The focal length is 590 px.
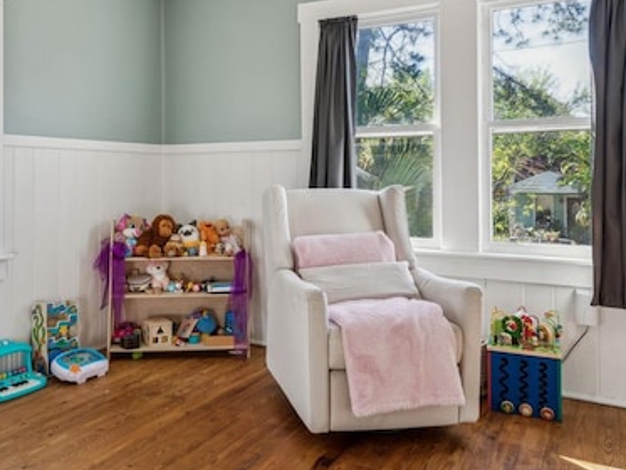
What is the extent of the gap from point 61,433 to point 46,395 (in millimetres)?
497

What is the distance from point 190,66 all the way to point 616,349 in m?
3.03

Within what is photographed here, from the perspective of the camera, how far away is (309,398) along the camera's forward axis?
96.6 inches

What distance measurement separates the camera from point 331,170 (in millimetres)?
3481

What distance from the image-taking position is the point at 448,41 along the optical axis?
10.9 feet

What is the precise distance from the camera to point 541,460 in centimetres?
249

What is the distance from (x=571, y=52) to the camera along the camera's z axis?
3174 millimetres

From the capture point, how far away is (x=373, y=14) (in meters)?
3.50

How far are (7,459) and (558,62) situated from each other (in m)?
3.17

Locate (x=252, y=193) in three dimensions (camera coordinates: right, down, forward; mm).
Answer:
(-405, -272, 3872)

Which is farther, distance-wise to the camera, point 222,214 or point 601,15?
point 222,214

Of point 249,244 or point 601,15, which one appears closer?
point 601,15

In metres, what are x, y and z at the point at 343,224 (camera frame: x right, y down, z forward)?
(0.15, -0.06, 3.15)

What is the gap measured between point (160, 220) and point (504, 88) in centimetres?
218

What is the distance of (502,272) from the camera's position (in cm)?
328

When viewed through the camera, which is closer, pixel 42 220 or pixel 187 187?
pixel 42 220

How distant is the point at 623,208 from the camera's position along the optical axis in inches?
115

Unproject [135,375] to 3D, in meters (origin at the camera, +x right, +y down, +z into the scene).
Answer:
(-1.00, 0.78, 3.28)

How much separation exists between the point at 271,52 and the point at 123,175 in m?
1.26

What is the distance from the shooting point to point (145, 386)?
3.10 meters

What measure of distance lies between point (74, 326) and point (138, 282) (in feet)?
1.51
